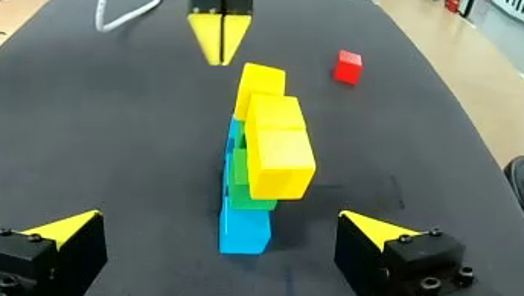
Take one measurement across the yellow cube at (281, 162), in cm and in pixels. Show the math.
Actual size ~ 3.8 cm
Edge pixels: (281, 130), (281, 199)
Size in pixels = 199 - 130 = 69 px
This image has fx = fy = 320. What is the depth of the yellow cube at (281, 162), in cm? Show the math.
Distance = focal length * actual size / size in pixels = 320 * 3.8 / 69 = 17.6 cm
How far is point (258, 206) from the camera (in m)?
0.200
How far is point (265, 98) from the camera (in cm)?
20.1
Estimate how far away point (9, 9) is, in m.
2.238
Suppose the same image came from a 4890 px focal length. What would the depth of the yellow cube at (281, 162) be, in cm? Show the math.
Distance = focal length * actual size / size in pixels = 4890 * 3.8 / 69 = 269.3 cm
